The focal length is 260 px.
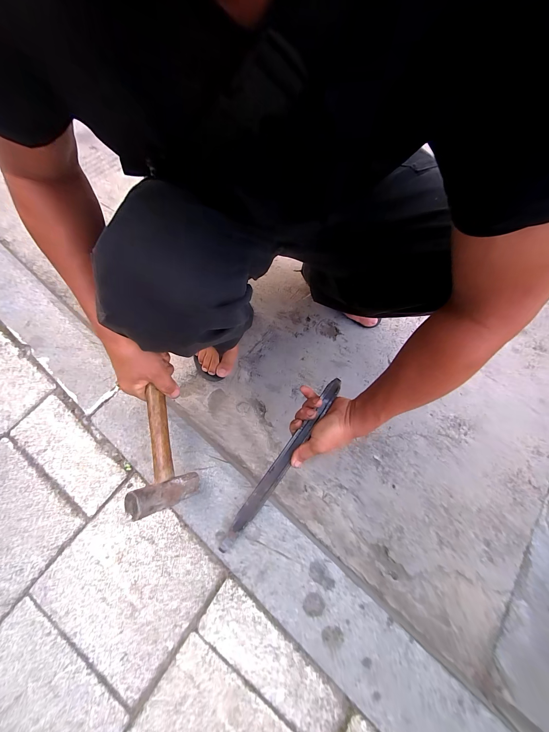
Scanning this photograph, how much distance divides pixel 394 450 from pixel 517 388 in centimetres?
39.6

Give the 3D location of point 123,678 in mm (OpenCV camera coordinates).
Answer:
(-227, 470, 384)

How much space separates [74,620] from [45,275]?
76.2 cm

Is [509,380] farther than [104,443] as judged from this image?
Yes

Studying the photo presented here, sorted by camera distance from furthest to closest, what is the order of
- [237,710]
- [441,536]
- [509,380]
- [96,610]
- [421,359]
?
[509,380]
[441,536]
[96,610]
[237,710]
[421,359]

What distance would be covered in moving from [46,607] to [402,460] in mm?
710

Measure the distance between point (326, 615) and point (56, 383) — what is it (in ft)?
2.195

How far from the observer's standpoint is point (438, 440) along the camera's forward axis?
0.619 meters

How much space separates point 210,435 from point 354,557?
0.401 meters

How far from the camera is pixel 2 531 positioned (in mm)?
447

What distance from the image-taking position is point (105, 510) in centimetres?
46.2

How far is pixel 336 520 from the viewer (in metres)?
0.552

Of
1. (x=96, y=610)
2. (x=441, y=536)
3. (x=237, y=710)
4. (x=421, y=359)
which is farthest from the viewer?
(x=441, y=536)

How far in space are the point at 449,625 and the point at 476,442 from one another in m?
0.377

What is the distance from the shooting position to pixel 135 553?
441mm

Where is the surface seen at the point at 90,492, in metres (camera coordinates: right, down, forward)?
(-0.337, 0.232, 0.468)

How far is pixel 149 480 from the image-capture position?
0.474 metres

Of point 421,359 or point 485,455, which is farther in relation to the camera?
point 485,455

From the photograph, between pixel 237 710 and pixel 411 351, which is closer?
pixel 411 351

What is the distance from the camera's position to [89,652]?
1.291 ft

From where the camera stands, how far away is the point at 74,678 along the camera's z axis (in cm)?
38.3

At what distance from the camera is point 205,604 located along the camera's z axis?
417 mm

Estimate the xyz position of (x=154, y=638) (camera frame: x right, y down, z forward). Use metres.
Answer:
(-0.189, 0.428, 0.402)
